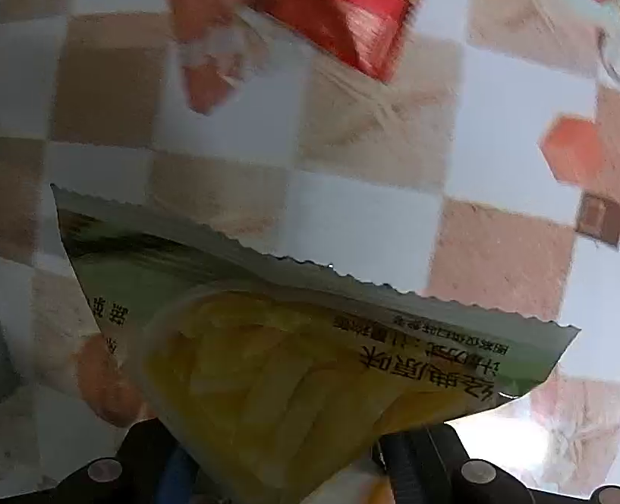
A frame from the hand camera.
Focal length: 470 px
**Question:** Distance of pixel (470,39) from the lens?
**Answer:** Around 14.6 cm.

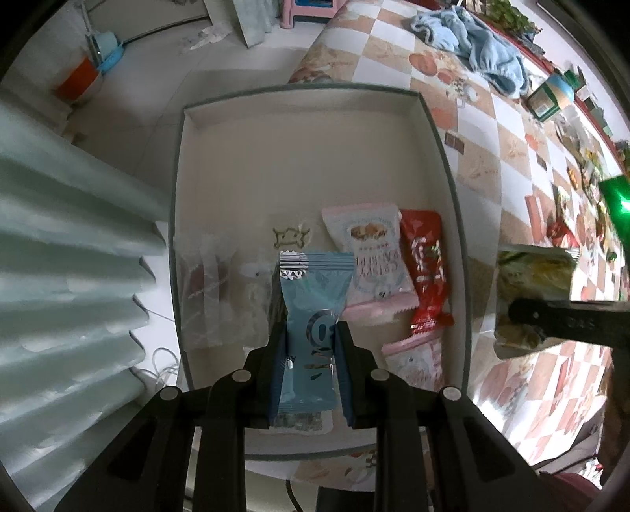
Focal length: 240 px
**Question:** Distance of pixel (110,344) from the lens?
**Answer:** Around 57.7 cm.

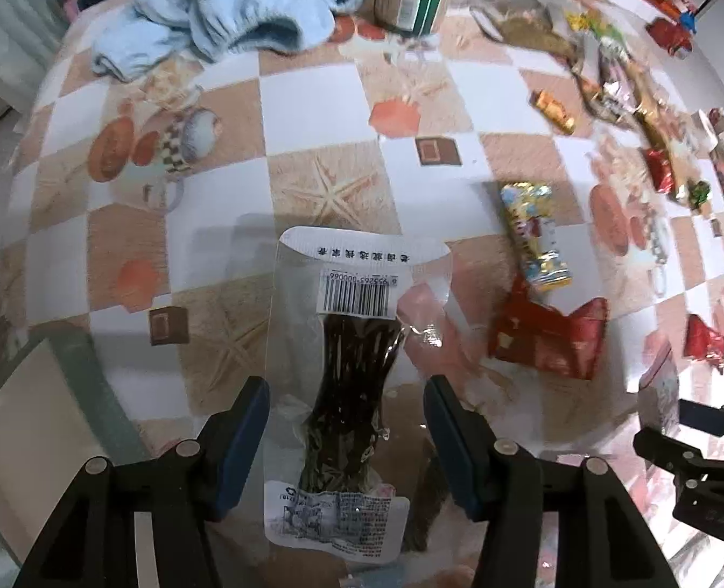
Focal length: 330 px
**Question:** Distance of pixel (562,302) from the lens?
**Answer:** Around 17.0 cm.

